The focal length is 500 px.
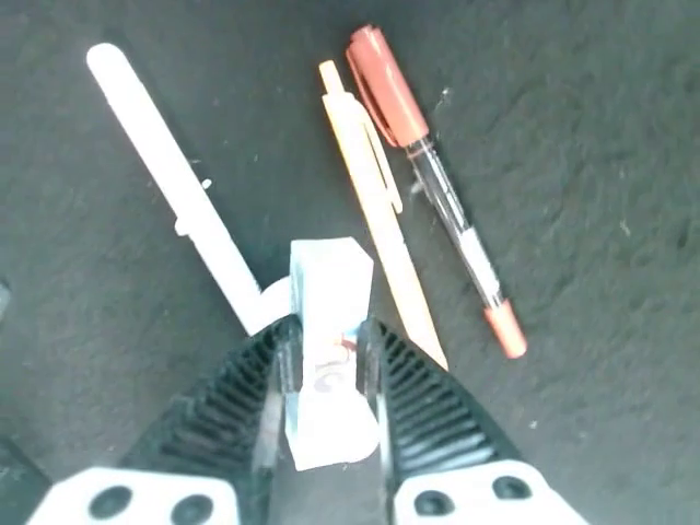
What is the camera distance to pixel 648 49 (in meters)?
0.196

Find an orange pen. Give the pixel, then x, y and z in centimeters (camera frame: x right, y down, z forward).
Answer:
(377, 212), at (1.2, -1.8, 20.0)

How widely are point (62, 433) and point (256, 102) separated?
177 millimetres

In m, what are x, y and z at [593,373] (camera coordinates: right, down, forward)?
(0.115, 0.055, 0.234)

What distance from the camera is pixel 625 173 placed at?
20.9 centimetres

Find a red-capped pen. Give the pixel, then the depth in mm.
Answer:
(438, 185), 203 mm

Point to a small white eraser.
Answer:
[326, 328]

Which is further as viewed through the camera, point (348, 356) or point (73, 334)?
point (73, 334)

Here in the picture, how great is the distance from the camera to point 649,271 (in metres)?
0.221

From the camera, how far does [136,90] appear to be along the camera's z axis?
18.9cm

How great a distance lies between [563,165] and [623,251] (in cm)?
4.8

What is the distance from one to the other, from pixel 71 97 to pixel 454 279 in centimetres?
17.2

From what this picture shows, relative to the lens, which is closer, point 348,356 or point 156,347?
point 348,356

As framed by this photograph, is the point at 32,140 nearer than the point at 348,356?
No

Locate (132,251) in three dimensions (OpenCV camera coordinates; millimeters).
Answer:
(-91, -2, 211)

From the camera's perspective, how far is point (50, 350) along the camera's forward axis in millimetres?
221

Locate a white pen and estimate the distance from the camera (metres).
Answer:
[175, 181], 0.200 metres

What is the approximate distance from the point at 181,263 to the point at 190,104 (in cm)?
6.6

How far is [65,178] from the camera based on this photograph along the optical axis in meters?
0.202

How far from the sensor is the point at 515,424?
0.240 meters

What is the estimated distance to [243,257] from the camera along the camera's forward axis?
212mm
